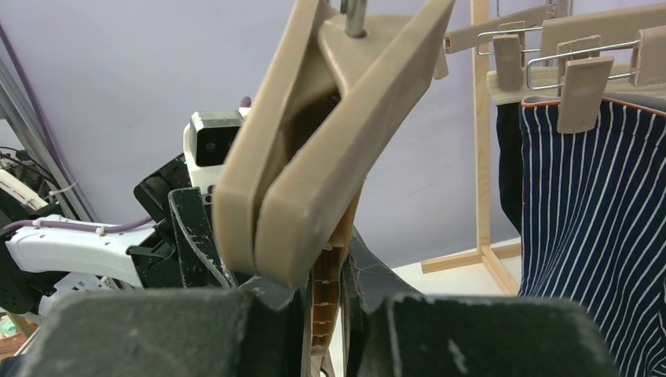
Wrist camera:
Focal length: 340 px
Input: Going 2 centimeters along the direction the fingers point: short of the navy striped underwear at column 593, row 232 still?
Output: Yes.
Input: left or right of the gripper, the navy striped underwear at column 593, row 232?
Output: Right.
